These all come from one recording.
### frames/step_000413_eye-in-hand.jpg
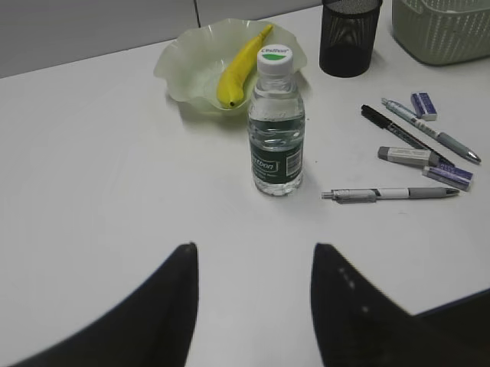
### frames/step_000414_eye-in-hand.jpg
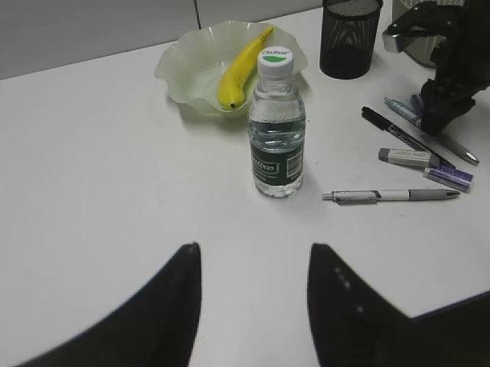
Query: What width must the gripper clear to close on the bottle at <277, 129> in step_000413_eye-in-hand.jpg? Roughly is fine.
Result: roughly 5 centimeters
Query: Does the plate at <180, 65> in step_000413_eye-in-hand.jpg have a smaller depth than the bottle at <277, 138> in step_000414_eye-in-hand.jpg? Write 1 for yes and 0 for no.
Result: 0
